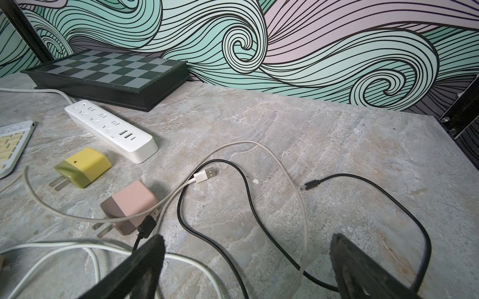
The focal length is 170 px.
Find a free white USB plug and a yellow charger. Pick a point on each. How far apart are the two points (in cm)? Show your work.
Free white USB plug: at (204, 176), depth ≈ 23.5 cm
Yellow charger: at (83, 166), depth ≈ 23.0 cm
Difference in the image plane ≈ 16.6 cm
Depth difference = 23.5 - 23.0 = 0.5 cm
Total distance = √(difference in the image plane² + depth difference²) = √(16.6² + 0.5²) = 16.6 cm
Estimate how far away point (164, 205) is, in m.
0.215
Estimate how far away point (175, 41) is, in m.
0.448
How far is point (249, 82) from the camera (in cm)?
45.7
